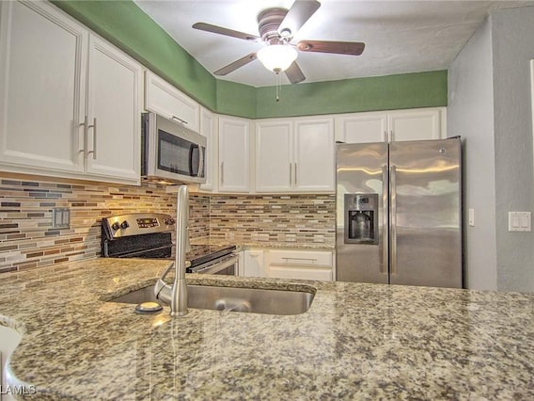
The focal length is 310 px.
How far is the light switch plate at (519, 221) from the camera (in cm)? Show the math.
Edge pixels: (508, 221), (531, 221)
Real size ≈ 13.5 cm
Size in pixels = 531 − 508 = 23 px
Depth = focal length × real size ÷ size in pixels = 310 × 13.5 ÷ 23 = 182.0 cm
